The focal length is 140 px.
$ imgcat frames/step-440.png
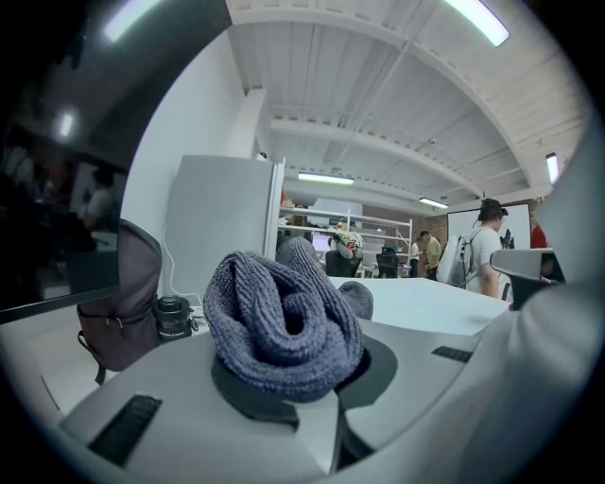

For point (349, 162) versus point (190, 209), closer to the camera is point (190, 209).
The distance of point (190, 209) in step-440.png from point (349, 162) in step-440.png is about 3.219 m.
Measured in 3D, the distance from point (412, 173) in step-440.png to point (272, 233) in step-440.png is 3.798 m.
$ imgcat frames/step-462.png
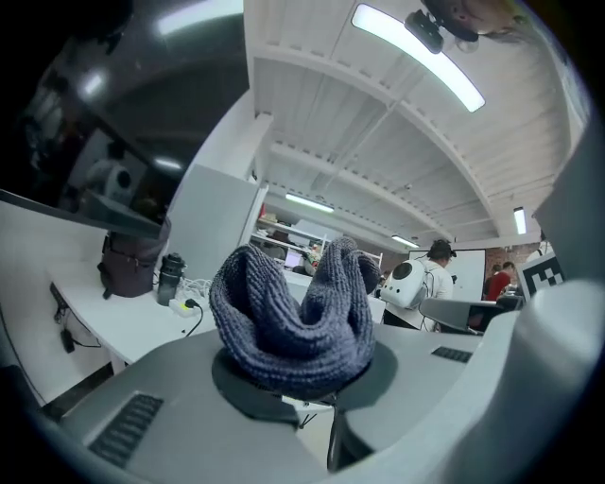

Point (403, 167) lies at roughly 1.913 m from the camera.
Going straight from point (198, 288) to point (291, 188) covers 3.627 m.
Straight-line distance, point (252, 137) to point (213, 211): 1.338 m.
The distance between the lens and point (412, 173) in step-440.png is 2.719 m.
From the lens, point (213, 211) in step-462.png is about 0.835 m away.
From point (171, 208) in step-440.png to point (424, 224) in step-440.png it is 6.601 m.
